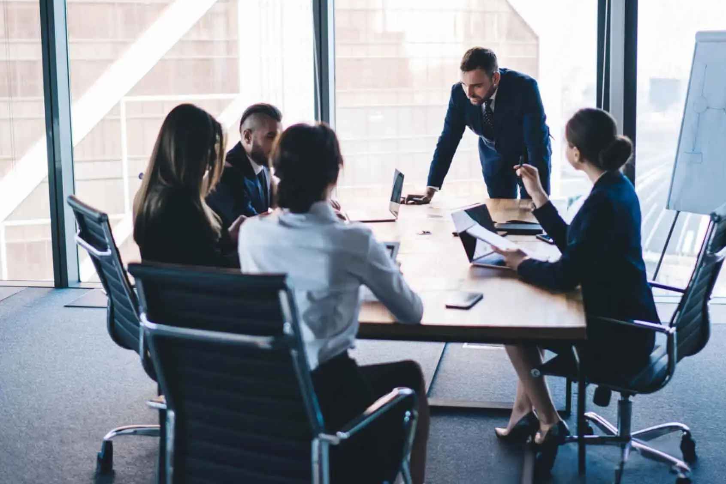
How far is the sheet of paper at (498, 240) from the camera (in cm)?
280.5
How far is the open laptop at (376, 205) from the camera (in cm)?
386.3
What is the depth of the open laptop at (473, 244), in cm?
297.9
